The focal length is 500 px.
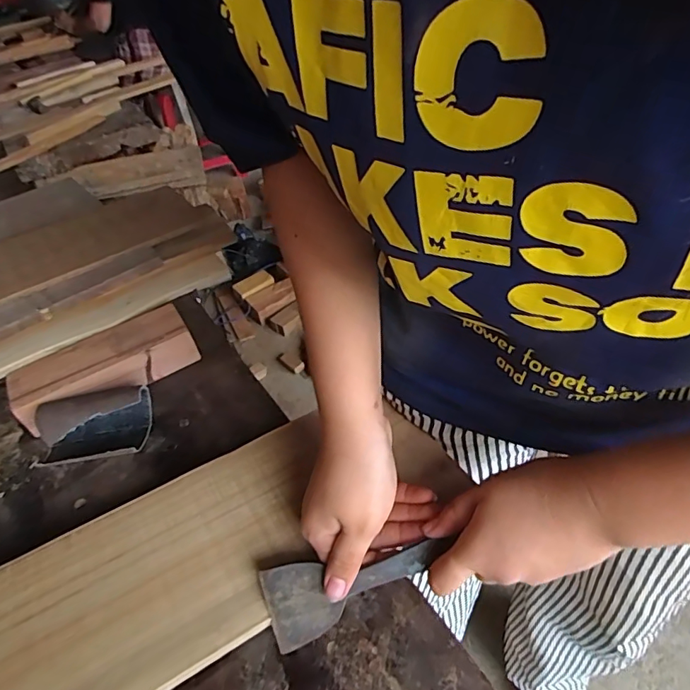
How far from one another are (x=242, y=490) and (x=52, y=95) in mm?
1840

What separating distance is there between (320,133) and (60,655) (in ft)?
1.198

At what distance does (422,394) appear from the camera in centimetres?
39.9

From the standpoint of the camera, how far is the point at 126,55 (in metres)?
2.197

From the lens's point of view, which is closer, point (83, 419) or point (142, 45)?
point (83, 419)

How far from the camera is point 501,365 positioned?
1.024ft

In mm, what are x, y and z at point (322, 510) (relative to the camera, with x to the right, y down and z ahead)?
(-15, 108, 325)

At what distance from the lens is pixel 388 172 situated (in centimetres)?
18.2

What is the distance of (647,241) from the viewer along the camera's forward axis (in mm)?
158

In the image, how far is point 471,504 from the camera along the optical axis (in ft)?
1.083

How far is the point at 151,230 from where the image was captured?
23.89 inches

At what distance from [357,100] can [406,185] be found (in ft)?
0.109

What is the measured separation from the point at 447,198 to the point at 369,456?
19.3 cm

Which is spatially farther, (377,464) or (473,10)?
(377,464)

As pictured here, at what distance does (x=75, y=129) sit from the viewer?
4.808ft

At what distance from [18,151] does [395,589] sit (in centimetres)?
156.4

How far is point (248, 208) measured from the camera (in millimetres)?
2342

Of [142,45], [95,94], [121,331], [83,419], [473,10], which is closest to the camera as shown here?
[473,10]

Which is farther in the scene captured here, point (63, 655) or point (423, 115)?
point (63, 655)

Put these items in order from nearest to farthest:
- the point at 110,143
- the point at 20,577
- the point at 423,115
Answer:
the point at 423,115, the point at 20,577, the point at 110,143

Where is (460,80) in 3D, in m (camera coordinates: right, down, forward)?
(0.034, -0.079, 0.148)

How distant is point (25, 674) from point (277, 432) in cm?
23.7

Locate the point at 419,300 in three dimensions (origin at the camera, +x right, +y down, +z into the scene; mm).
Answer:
(38, -22, 252)
